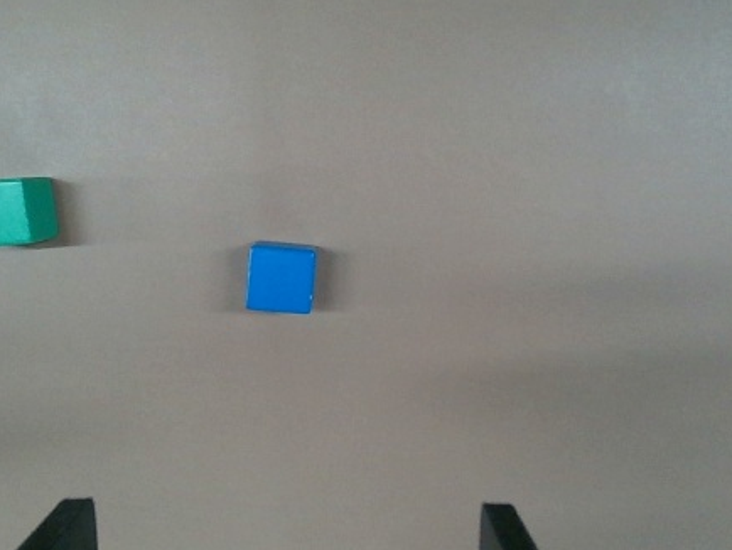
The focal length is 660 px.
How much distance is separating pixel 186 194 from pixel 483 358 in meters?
0.286

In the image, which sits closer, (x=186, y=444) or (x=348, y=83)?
(x=348, y=83)

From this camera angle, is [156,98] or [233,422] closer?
[156,98]

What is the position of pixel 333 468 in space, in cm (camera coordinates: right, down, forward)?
(-2.9, 17.1, 57.4)

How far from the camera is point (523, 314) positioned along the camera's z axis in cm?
56.0

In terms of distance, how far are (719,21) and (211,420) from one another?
532mm

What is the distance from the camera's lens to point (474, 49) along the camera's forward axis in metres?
0.525

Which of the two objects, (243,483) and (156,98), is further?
(243,483)

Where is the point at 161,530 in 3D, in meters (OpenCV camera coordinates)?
(-0.185, 0.231, 0.576)

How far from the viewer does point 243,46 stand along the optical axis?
0.517 metres

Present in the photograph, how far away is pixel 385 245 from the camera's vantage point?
54.6 centimetres

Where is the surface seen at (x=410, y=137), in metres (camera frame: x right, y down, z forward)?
(0.036, -0.112, 0.533)

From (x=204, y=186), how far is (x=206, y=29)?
124mm

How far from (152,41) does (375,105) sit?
0.185 metres

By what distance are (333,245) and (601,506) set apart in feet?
1.103

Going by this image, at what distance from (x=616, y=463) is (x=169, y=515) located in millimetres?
401

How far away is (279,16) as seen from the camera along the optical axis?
0.515m

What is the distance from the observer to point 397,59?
524mm

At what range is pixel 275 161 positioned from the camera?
20.94 inches

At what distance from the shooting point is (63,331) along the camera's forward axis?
0.545 metres

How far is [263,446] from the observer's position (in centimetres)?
56.8
